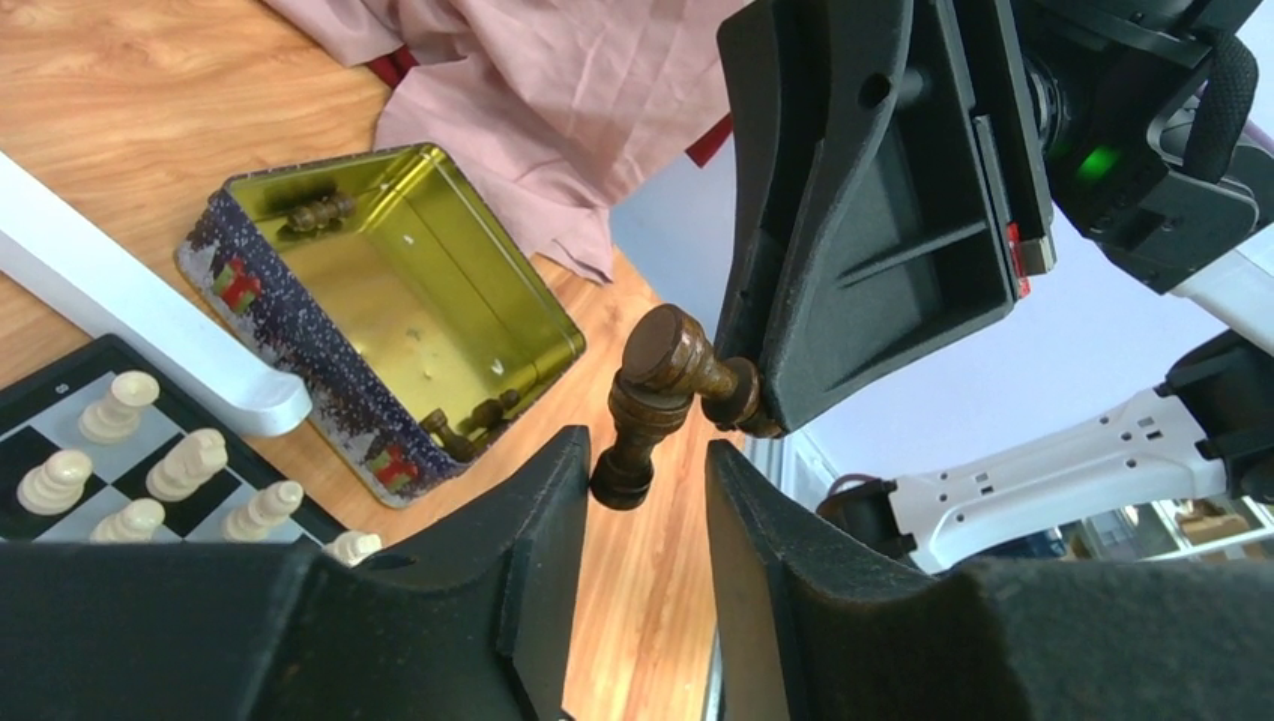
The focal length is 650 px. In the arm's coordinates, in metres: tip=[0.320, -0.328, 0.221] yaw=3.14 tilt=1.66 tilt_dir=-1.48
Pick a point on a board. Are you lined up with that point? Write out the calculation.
Board: pixel (45, 401)
Going straight down, the gripper lands at: (645, 447)
Gap right in the image: about -0.115 m
Gap up in the image: about 0.059 m
Image right, in the arm's axes = (cos(yaw), sin(yaw)) = (cos(3.14), sin(3.14)) = (-1.000, 0.002)
Image up, in the arm's axes = (-sin(yaw), cos(yaw)) = (-0.002, -1.000)
Move = gap right * image right + gap up * image up = -0.115 * (-1.000, 0.002) + 0.059 * (-0.002, -1.000) = (0.115, -0.059) m
Target = tip + move = (0.320, -0.328) + (0.115, -0.059) = (0.435, -0.387) m
Distance to move = sqrt(0.115^2 + (-0.059)^2) = 0.129 m
Lined up (within 0.02 m)? 0.129 >= 0.02, so no
